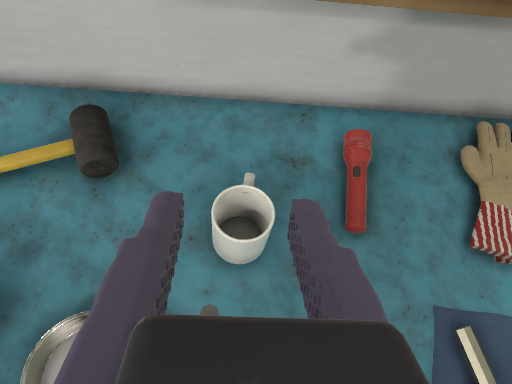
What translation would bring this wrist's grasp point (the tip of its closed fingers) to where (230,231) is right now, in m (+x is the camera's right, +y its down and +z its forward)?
(-0.029, 0.048, 0.456)

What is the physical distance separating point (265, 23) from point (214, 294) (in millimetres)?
382

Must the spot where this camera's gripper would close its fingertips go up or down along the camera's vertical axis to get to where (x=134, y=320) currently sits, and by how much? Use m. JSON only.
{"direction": "down", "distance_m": 0.019}

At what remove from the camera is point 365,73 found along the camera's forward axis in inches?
27.31

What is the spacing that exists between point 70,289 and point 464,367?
1.742 ft

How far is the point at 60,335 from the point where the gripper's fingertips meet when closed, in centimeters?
45.3

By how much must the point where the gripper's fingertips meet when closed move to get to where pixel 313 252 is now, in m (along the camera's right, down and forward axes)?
(0.025, 0.009, -0.039)

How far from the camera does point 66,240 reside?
1.976ft

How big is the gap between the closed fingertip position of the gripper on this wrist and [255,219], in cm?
45.9

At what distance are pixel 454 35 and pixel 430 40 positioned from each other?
0.03m

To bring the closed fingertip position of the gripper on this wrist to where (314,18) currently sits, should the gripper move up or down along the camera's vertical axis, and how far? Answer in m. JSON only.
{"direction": "up", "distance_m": 0.249}

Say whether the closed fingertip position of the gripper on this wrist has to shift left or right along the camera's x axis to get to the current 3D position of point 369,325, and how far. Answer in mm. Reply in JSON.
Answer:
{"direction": "right", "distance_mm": 20}

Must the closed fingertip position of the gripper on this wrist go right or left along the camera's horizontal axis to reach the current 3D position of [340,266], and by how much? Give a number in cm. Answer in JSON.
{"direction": "right", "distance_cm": 3.1}

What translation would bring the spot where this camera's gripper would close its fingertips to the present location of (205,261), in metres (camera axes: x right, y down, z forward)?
(-0.063, 0.088, 0.439)

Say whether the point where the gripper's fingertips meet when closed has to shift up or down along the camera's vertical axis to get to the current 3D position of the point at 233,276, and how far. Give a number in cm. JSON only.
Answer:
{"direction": "down", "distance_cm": 10.8}

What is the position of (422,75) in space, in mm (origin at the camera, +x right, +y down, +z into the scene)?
(267, -187, 696)

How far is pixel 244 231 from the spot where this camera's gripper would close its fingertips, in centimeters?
46.1

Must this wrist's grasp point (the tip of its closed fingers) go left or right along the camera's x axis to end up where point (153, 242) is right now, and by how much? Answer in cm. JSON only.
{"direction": "left", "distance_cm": 2.2}

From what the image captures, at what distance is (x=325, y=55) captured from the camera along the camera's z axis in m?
0.66

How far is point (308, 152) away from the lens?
2.325 ft
